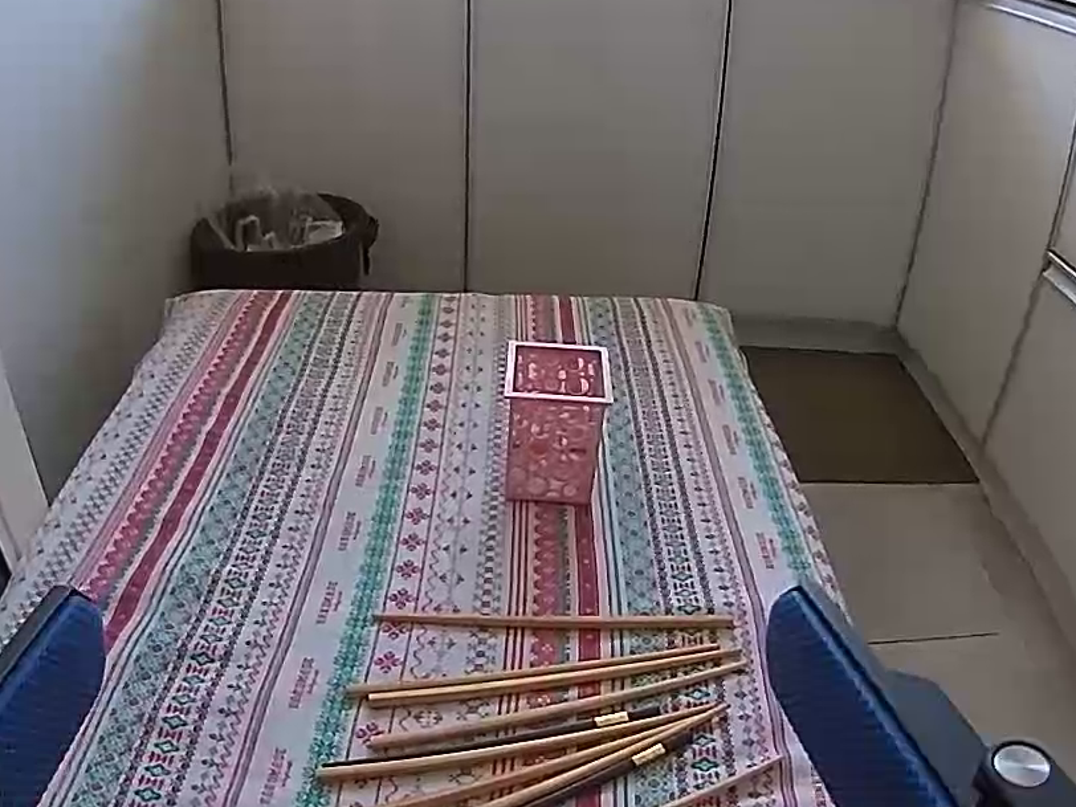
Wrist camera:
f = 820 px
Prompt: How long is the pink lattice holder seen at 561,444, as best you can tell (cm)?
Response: 12.1

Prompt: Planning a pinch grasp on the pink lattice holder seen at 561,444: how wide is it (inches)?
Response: 2.7

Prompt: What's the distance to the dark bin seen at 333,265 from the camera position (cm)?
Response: 113.0

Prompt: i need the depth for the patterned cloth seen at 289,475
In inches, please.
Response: 25.4

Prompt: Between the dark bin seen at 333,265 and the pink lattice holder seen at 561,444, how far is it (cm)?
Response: 62.2

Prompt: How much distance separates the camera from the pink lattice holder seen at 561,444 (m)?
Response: 0.591

